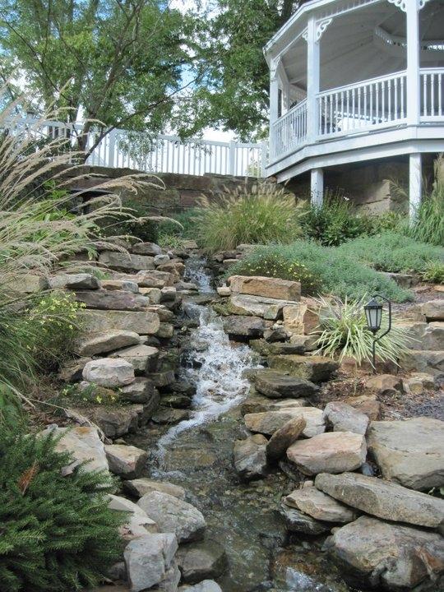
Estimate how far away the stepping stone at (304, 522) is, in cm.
266.6
